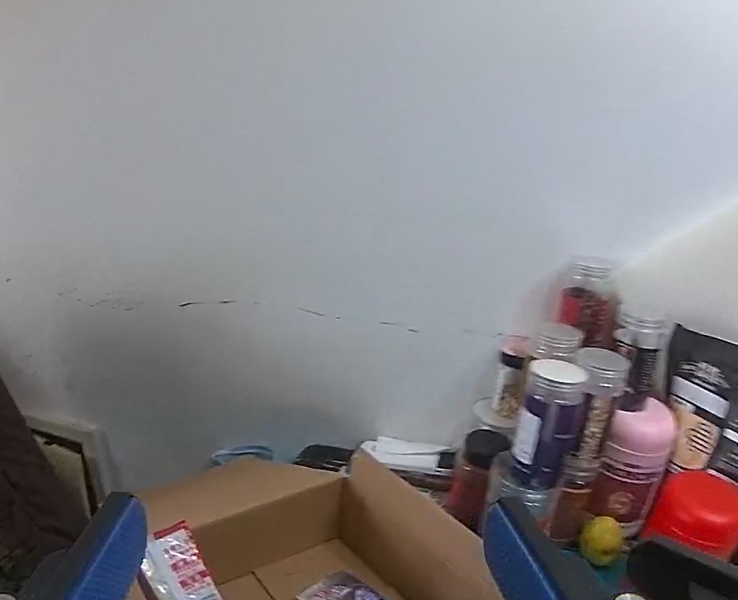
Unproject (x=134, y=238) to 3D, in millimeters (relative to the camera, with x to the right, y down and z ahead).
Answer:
(-363, -104, 757)

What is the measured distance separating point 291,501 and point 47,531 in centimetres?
60.2

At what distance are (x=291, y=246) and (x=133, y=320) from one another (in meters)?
0.314

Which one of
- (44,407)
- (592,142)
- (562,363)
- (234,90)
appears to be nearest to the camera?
(562,363)

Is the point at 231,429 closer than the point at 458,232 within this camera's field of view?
No

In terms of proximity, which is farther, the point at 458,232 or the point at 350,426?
the point at 350,426

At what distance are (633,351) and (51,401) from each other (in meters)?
1.014

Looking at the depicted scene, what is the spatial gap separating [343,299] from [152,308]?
1.050 feet

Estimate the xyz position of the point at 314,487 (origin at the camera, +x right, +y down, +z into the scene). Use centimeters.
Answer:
(-5.1, 18.3, 48.9)

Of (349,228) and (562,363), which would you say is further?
(349,228)

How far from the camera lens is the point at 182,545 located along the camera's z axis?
0.394m

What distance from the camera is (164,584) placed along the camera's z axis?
36.7 centimetres

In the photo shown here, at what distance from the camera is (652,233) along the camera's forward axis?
0.581 m

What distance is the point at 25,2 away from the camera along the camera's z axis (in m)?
0.688

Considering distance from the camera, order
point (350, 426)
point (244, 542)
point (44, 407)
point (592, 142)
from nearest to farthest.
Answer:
point (244, 542)
point (592, 142)
point (350, 426)
point (44, 407)

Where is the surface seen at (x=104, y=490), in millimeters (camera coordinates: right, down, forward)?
(-530, 378, 906)

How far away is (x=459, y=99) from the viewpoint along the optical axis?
1.975ft

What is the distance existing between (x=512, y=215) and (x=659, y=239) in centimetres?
19.2

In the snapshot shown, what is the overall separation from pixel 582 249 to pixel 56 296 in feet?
2.805

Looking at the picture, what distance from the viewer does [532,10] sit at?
0.550 metres

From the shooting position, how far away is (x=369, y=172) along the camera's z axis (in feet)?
2.141

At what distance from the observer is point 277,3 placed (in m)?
0.616

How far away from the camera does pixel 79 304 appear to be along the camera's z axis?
0.818 m
